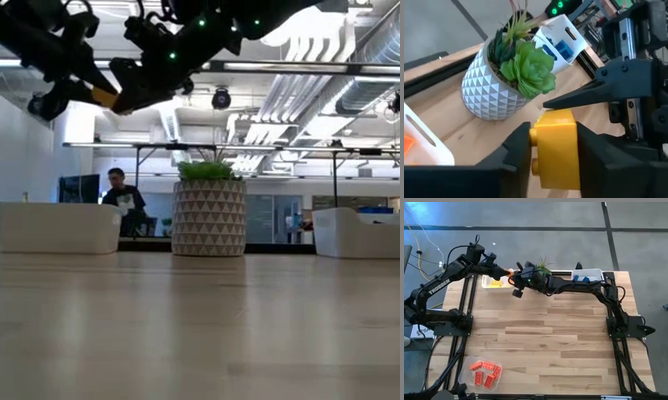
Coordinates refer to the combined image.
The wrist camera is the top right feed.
Which object lies further away from the lens, the yellow brick at 557,148 or the spot at pixel 489,153?
Answer: The spot at pixel 489,153.
How much greater is the camera distance to the spot at pixel 544,10 than to the spot at pixel 446,142? Round it.
Answer: Approximately 234 centimetres.
What's the range from the camera to the spot at pixel 471,31? Round it.
Answer: Approximately 164 centimetres.
is the spot at pixel 506,54 closer than 12 centimetres to the camera
(yes/no)
Answer: No.
Looking at this photo, what's the depth of the spot at pixel 660,117? Round it.
Answer: Approximately 15 centimetres.
